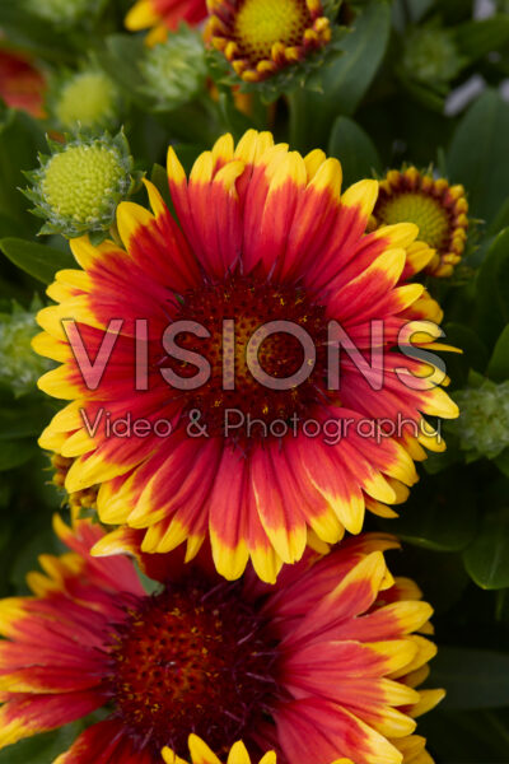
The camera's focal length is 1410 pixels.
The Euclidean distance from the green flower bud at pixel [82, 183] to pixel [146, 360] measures 0.033 m.
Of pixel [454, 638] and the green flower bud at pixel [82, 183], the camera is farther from pixel [454, 638].
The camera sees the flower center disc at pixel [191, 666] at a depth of 0.260 m.
